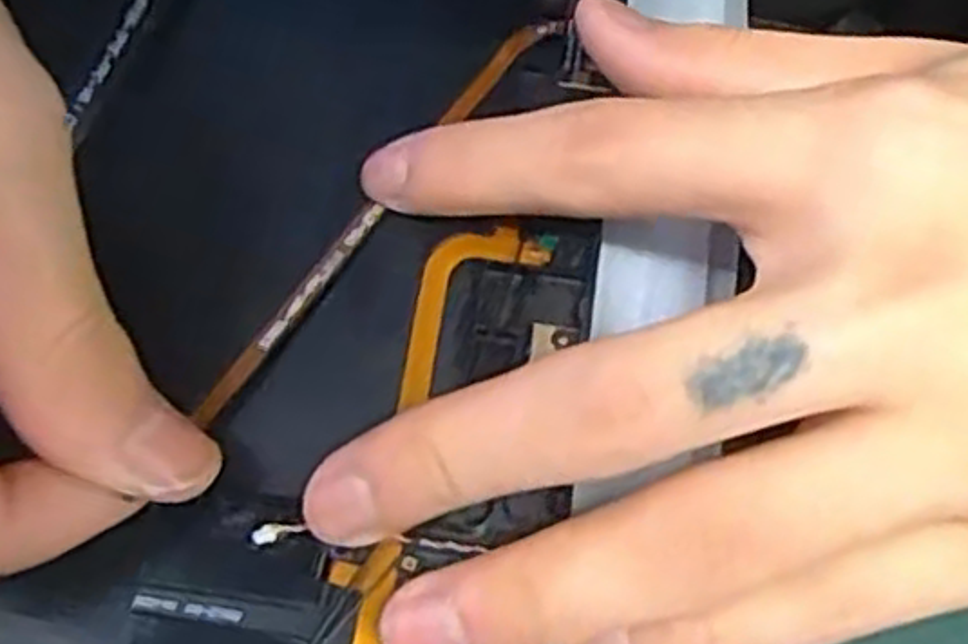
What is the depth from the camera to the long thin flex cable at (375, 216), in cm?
20.2
